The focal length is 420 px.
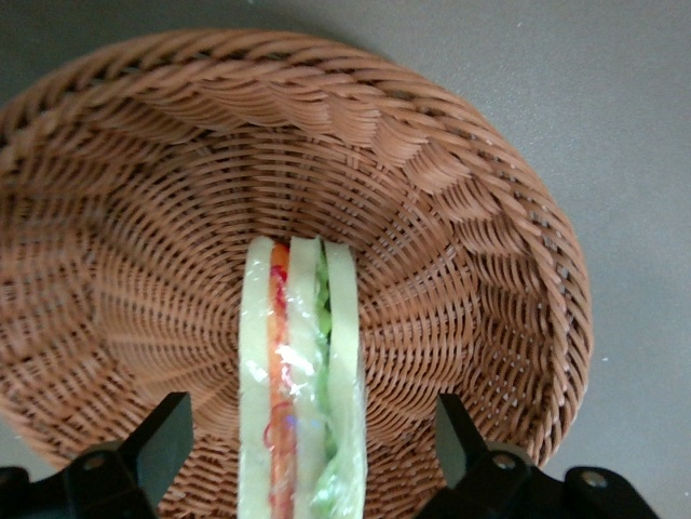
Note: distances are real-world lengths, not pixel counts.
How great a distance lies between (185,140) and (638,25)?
198mm

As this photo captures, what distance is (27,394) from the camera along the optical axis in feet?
0.727

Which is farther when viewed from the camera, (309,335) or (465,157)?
(309,335)

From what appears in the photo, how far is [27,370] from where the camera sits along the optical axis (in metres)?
0.219

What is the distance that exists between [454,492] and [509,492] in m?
0.016

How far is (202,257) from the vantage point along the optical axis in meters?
0.215

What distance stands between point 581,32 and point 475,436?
167 millimetres

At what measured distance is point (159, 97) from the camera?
0.150 meters

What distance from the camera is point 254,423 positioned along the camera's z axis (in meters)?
0.164

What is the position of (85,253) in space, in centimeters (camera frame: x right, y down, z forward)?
(-13.7, -0.6, 21.7)

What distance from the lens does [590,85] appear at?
183 mm

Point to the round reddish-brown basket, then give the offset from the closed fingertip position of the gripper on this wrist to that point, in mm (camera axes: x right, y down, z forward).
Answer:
[455,196], offset (57, -81, 13)

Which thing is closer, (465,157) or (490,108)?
(465,157)

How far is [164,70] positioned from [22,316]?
154 mm

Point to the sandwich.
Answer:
[302, 378]

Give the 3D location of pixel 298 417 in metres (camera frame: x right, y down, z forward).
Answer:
(-0.020, 0.060, 0.163)

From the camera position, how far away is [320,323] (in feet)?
0.579

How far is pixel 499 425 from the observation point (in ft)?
0.718

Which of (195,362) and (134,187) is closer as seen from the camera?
(134,187)
